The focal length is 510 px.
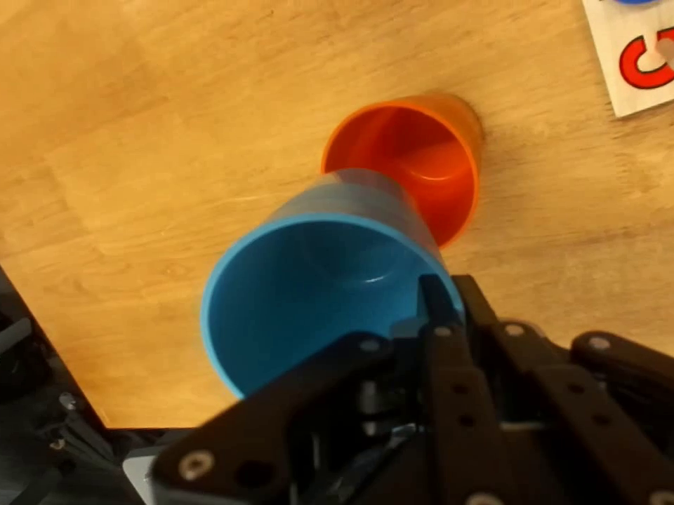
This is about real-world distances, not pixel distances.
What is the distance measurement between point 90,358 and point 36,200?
0.603 feet

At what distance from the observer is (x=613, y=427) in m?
0.08

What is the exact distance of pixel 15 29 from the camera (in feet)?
1.31

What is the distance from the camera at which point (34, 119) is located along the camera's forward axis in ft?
1.43

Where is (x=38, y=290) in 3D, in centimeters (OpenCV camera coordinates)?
(-30.8, 3.9, 54.9)

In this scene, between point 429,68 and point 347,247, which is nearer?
point 347,247

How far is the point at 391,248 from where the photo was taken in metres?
0.23

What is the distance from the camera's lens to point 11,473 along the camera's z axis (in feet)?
8.53

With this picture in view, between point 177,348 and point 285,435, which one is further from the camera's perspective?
point 177,348

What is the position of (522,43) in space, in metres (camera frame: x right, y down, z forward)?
(0.097, -0.109, 0.265)

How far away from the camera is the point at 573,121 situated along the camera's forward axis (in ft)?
0.89

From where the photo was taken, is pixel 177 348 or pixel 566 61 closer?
pixel 566 61

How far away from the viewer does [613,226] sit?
0.944 feet

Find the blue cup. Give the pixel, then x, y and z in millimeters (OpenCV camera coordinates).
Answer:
[297,309], at (-16, 23, 207)

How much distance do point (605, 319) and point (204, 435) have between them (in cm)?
29.4

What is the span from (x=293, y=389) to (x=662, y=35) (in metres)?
0.24

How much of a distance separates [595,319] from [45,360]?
6.910 ft

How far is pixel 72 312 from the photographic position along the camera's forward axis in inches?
21.38
